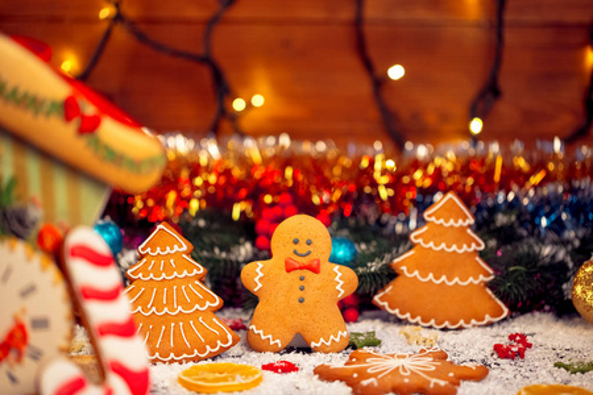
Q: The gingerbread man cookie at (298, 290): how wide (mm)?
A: 84 mm
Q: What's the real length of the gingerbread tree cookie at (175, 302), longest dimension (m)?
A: 0.099 m
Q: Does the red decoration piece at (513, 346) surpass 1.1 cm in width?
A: yep
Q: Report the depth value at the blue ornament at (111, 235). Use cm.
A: 77.7 cm
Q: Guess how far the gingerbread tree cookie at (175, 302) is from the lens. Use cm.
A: 66.4 cm
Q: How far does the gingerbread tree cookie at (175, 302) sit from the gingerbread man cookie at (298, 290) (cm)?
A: 9.2 cm
